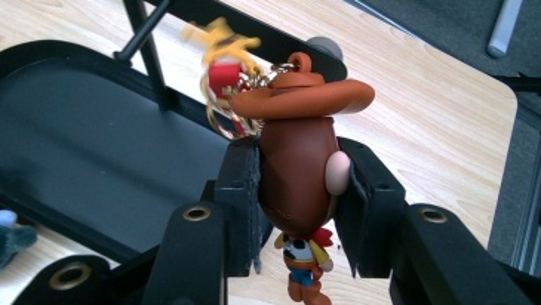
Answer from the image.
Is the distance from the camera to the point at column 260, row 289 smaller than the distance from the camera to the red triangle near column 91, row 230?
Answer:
No red triangle visible
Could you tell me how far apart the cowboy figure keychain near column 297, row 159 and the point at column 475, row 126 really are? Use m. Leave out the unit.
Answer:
0.380
